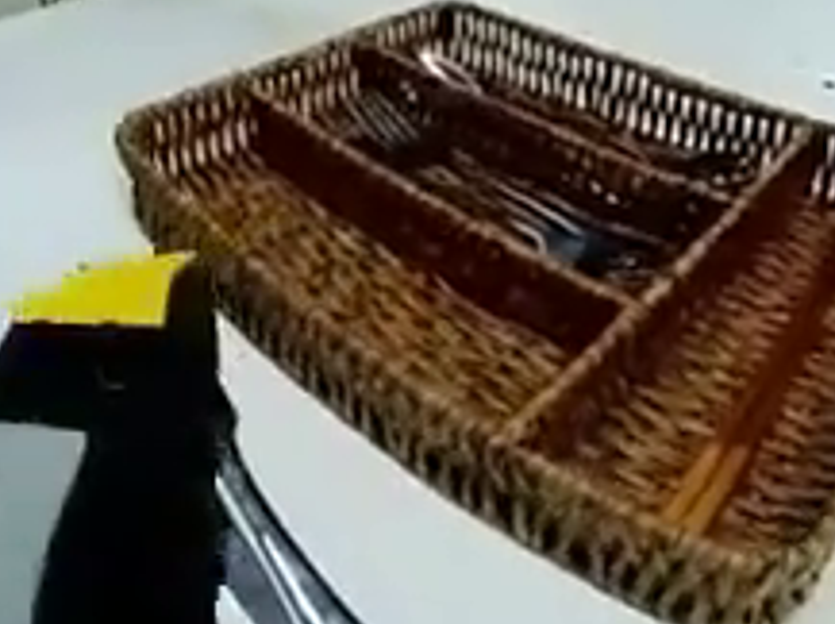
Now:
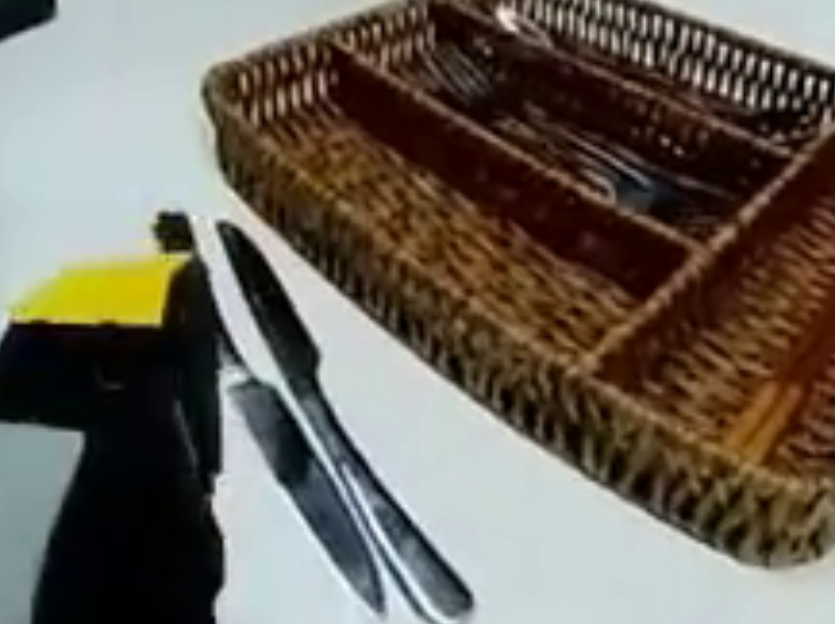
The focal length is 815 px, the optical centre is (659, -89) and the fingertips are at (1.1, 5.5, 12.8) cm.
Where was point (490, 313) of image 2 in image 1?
[409, 376]
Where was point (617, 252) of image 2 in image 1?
[546, 307]
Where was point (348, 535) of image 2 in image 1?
[272, 606]
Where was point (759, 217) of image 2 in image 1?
[697, 267]
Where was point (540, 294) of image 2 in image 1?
[466, 352]
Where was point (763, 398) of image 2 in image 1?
[706, 460]
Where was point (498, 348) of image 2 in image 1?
[417, 414]
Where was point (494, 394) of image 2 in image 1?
[418, 458]
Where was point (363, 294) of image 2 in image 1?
[280, 353]
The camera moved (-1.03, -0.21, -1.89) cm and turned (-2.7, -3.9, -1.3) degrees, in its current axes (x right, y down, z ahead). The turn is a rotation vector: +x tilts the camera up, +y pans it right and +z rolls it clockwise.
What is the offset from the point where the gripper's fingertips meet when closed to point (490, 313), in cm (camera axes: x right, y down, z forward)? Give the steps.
Same point in image 1: (409, 376)
Lens distortion: too large to triangulate
Depth by eye: about 24.6 cm
Right of the camera: about -5.7 cm
Down from the camera: about 13.6 cm
From the fingertips = (right, down, depth) - fingertips = (-5.7, 13.6, 24.6) - (1.1, 5.5, 12.8) = (-6.8, 8.1, 11.8) cm
Would the fingertips close on that exact spot? no
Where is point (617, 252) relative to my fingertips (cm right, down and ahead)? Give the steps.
Same point in image 1: (546, 307)
Lens distortion: too large to triangulate
Depth by eye: about 31.8 cm
Right of the camera: about -1.7 cm
Down from the camera: about 14.2 cm
From the fingertips = (right, down, depth) - fingertips = (-1.7, 14.2, 31.8) - (1.1, 5.5, 12.8) = (-2.8, 8.7, 19.0) cm
Would the fingertips close on that exact spot? no
